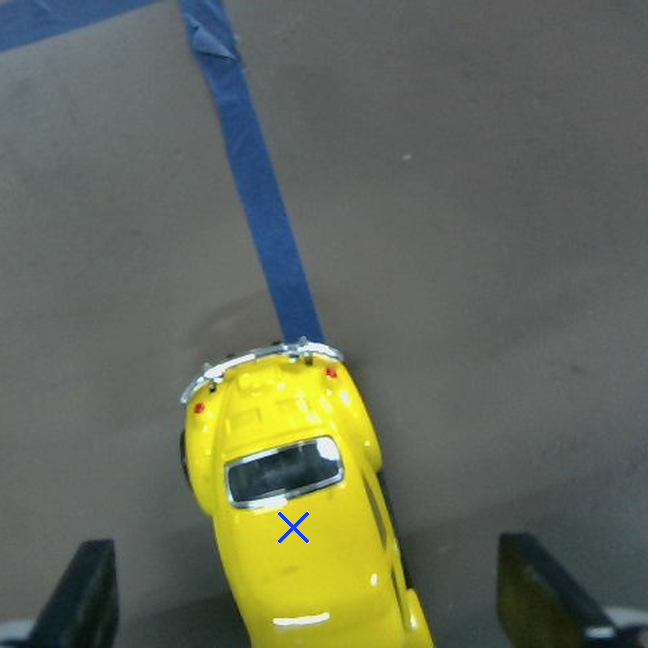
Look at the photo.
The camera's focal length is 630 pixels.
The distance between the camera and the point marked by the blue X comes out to fourteen centimetres.
